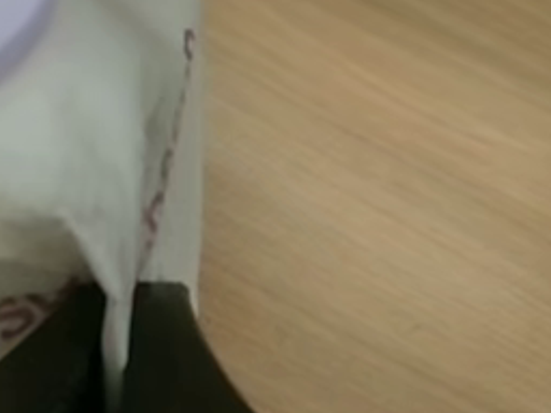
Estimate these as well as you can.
I want the one farther from the camera, pixel (x=164, y=390) or pixel (x=403, y=205).
Pixel (x=403, y=205)

I want the one farther from the camera, pixel (x=280, y=41) or pixel (x=57, y=259).
Pixel (x=280, y=41)

I want the one farther from the camera, pixel (x=80, y=287) or pixel (x=405, y=127).
Pixel (x=405, y=127)

At what distance from the camera does pixel (x=513, y=211) appear?
24.6 cm

